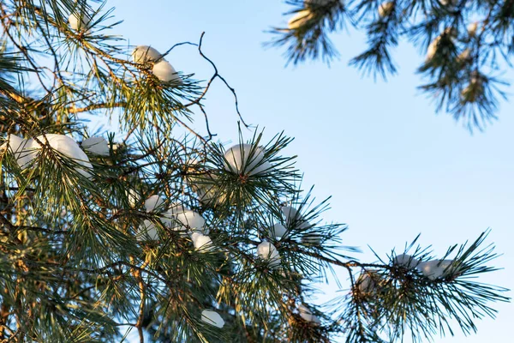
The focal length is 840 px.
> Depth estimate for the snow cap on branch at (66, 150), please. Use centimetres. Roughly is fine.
118
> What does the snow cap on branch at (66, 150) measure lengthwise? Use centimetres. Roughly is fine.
8
